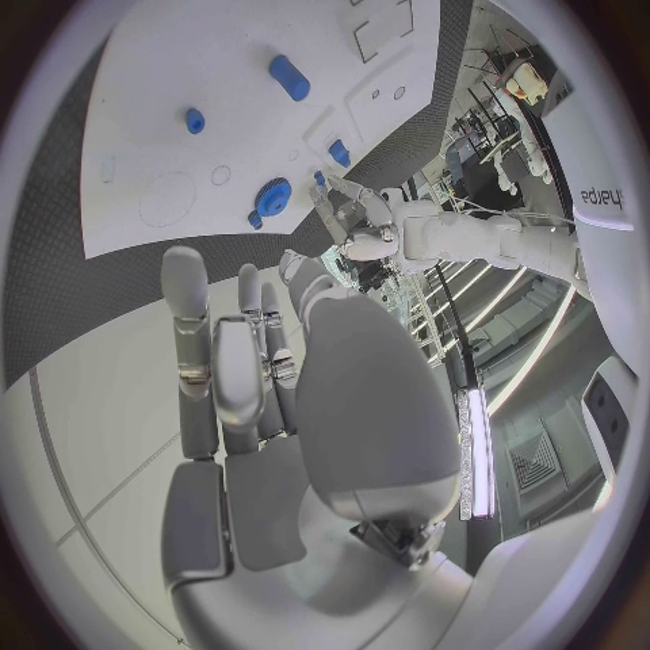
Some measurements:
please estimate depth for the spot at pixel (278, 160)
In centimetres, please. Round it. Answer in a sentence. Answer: The depth of the spot at pixel (278, 160) is 20 cm.
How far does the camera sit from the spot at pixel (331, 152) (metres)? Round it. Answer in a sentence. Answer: Seen from the camera, the spot at pixel (331, 152) lies at a depth of 0.22 m.
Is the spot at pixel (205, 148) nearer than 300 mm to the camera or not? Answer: Yes.
